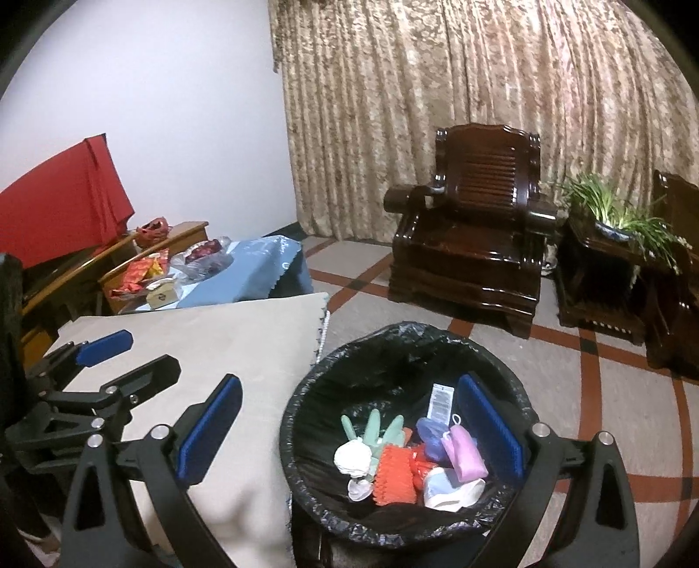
Q1. how far apart the point at [344, 258] and the point at [564, 263]
(in meters) Answer in a sentence.
A1. In the real scene, the point at [344, 258] and the point at [564, 263] are separated by 1.63 m, point to point.

Q2. What is the true 3D distance from the point at [489, 132] to the point at [177, 226] in meters? Answer in a sentence.
A2. Taking depth into account, the point at [489, 132] and the point at [177, 226] are 2.27 m apart.

Q3. How far back from the lens is the point at [489, 132] in meters? Answer in a sentence.
A3. Seen from the camera, the point at [489, 132] lies at a depth of 1.29 m.

